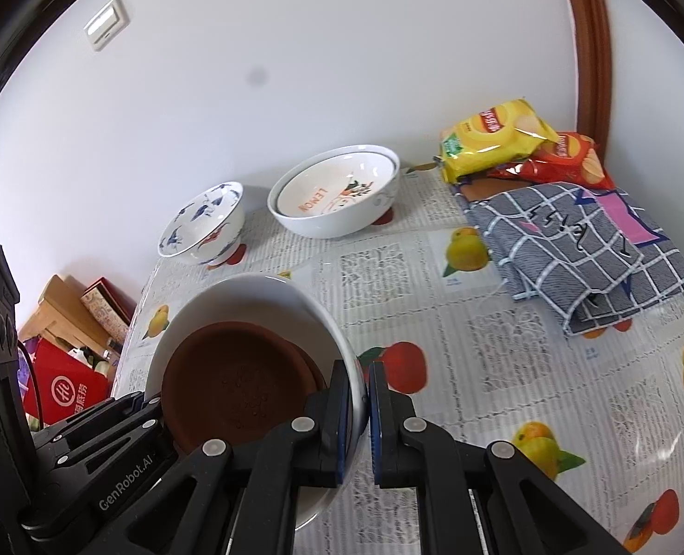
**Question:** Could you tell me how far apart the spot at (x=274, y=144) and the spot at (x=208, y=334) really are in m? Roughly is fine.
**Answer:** My estimate is 0.43m.

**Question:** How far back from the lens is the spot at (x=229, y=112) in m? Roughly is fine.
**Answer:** Close to 0.40m.

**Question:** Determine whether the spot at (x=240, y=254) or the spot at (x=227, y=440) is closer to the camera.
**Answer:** The spot at (x=227, y=440) is closer to the camera.

